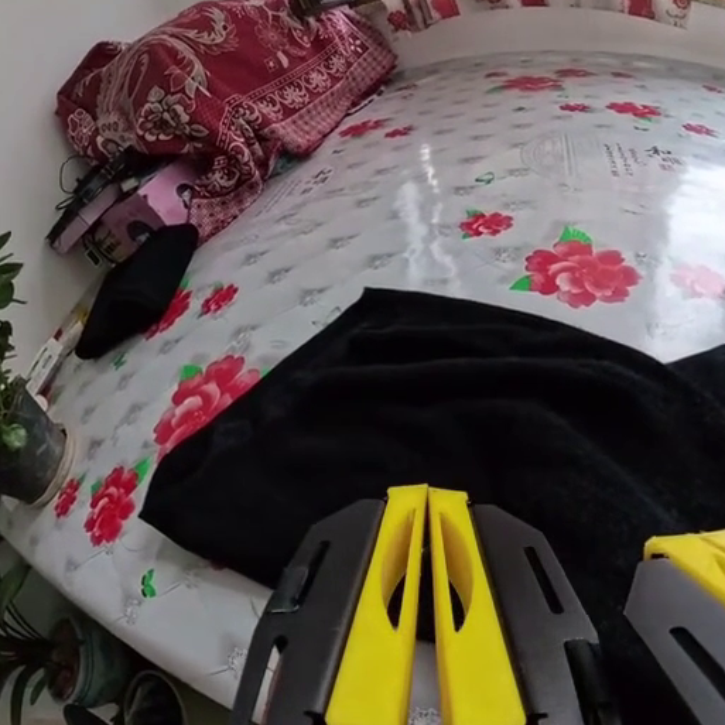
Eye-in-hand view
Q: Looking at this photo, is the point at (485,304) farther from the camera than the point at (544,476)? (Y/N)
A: Y
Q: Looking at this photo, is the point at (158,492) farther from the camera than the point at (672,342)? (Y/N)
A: Y
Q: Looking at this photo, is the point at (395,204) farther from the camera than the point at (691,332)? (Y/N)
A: Y
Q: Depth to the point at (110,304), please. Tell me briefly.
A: The point at (110,304) is at a depth of 69.1 centimeters.
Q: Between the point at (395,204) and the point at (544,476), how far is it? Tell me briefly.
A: Straight-line distance, the point at (544,476) to the point at (395,204): 54.9 centimeters.
